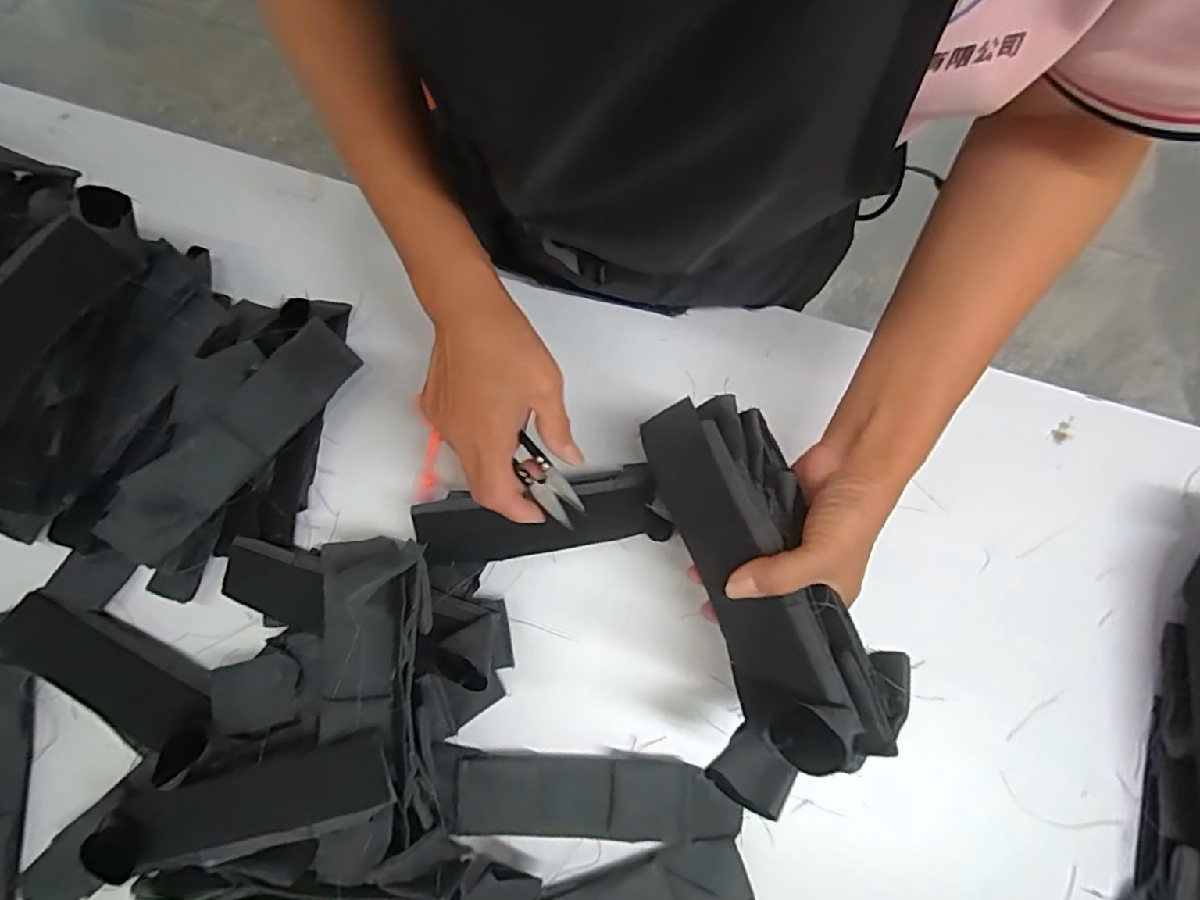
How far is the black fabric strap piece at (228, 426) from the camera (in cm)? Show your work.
Edges: (110, 548), (342, 340)
Actual size ~ 21.5 cm
Size in pixels = sqrt((342 - 110)**2 + (548 - 340)**2) = 312 px
Focal length ~ 590 px
Distance = focal length * actual size / size in pixels = 590 * 21.5 / 312 = 40.7 cm
